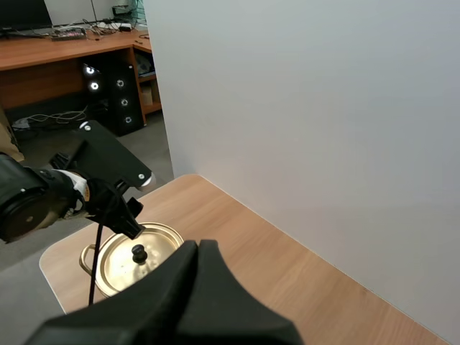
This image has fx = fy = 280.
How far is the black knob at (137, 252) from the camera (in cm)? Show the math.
Real size ≈ 3.7 cm
Edges: (134, 245), (143, 263)
Size in pixels = √((143 − 134)² + (263 − 245)²) = 20 px
Depth = focal length × real size ÷ size in pixels = 280 × 3.7 ÷ 20 = 51.8 cm
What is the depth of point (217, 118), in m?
0.655
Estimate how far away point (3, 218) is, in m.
0.218
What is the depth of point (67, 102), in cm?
249.2
